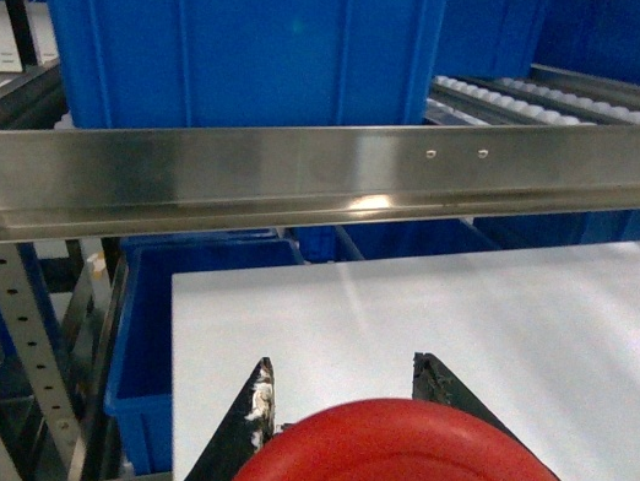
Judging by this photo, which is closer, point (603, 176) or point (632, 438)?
point (632, 438)

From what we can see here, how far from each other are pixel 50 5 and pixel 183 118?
0.124 m

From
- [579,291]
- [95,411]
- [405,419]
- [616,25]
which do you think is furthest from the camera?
[616,25]

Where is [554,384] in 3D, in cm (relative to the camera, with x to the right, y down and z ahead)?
(22.1, 13.6, 46.9)

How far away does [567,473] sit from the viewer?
15.48 inches

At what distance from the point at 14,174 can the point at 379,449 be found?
43.7 cm

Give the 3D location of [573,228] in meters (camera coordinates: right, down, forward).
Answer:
(0.508, -0.023, 1.016)

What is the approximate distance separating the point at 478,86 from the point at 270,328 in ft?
2.489

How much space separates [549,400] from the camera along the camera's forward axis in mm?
453

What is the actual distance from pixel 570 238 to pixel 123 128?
919mm

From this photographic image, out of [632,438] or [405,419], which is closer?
[405,419]

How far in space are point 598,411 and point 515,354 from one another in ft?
0.280

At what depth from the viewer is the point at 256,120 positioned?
0.449 m

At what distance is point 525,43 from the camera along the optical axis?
1013mm

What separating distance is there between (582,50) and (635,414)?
804 millimetres

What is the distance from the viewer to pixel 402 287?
22.13 inches

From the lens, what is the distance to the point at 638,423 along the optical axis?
443mm

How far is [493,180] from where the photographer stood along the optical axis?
53.1 cm

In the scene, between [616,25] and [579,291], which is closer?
[579,291]

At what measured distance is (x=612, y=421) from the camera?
0.442 meters

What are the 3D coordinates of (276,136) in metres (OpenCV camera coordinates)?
(-0.038, -0.091, 0.439)

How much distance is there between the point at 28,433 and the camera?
837mm

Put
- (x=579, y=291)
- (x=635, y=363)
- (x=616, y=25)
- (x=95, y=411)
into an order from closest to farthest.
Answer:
(x=635, y=363)
(x=579, y=291)
(x=95, y=411)
(x=616, y=25)
